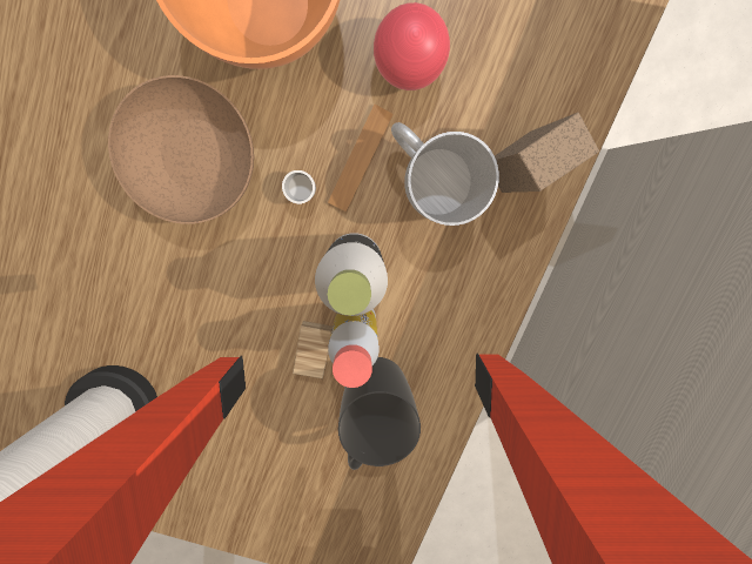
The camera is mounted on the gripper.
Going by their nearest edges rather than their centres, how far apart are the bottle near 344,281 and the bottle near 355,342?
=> 1.2 centimeters
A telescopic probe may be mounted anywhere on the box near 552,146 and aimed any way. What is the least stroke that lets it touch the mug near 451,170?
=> 1.1 centimeters
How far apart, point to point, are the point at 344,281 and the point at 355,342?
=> 6.9 centimeters
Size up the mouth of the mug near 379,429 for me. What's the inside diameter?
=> 7.1 centimeters
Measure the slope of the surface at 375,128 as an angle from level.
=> 0 degrees
